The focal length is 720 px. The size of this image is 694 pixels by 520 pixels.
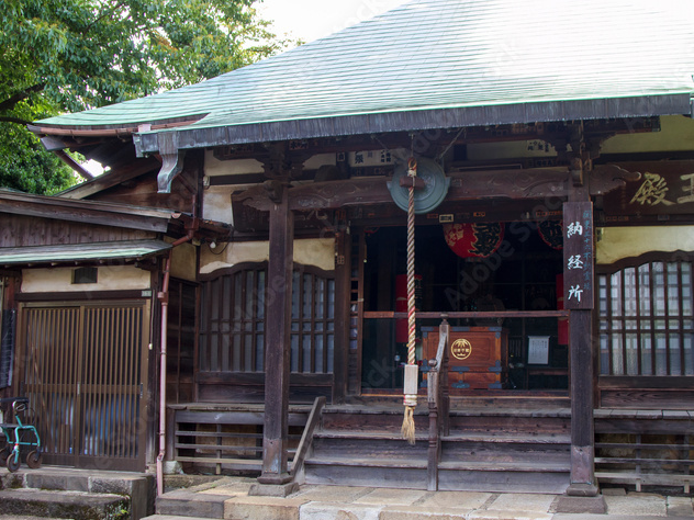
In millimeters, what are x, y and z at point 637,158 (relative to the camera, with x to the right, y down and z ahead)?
(3349, -1170, 8125)

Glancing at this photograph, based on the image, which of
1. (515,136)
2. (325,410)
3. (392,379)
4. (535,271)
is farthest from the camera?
(535,271)

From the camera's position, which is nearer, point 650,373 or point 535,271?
point 650,373

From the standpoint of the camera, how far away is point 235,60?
66.3 feet

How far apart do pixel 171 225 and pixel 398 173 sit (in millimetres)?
2973

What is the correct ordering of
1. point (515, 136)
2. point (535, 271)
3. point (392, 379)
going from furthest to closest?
point (535, 271) > point (392, 379) > point (515, 136)

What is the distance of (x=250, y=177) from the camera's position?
32.0 feet

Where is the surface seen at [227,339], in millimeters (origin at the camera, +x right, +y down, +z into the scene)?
(-1583, 1066, 9635)

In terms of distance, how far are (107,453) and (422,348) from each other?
4.62 metres

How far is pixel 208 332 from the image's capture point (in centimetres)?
971

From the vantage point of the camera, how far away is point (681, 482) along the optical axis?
706cm

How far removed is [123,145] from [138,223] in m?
2.07

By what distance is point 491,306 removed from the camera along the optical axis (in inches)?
504

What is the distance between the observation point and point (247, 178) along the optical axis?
978cm

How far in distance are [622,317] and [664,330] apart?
1.60 ft

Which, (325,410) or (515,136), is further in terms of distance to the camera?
(325,410)

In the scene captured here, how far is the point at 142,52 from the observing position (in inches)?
625

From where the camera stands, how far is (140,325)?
887cm

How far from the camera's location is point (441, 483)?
740cm

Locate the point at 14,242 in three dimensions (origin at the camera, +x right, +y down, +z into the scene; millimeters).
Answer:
(-4346, -217, 9649)

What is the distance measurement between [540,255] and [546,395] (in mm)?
4250

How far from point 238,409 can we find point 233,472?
0.81 m

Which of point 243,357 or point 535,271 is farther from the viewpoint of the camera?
point 535,271
